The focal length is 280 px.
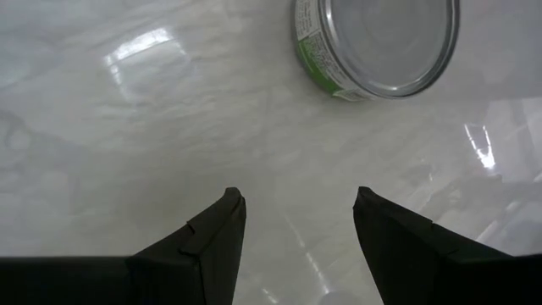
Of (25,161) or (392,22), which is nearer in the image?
(25,161)

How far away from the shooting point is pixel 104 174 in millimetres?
128

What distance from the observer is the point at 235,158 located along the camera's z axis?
14.9 cm

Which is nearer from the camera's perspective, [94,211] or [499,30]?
[94,211]

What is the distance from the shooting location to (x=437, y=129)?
7.87 inches

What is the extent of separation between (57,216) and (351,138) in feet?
0.529

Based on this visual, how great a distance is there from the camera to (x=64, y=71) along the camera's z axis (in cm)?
11.9

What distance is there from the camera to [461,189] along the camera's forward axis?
0.709ft

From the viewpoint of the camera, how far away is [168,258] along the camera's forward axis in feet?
0.187

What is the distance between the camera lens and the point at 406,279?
0.229ft

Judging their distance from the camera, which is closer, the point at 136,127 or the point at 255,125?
the point at 136,127

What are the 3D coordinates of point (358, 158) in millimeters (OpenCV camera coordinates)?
(55, 2, 178)

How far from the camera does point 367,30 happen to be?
5.30 inches

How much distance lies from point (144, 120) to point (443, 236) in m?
0.128

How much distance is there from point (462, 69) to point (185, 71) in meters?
0.199

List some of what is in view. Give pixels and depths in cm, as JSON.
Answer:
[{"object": "lone silver tin", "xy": [378, 44], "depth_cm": 13.7}]

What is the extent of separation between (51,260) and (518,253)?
1.137ft

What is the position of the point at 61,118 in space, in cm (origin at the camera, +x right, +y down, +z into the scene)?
(-9.4, -1.6, 12.0)
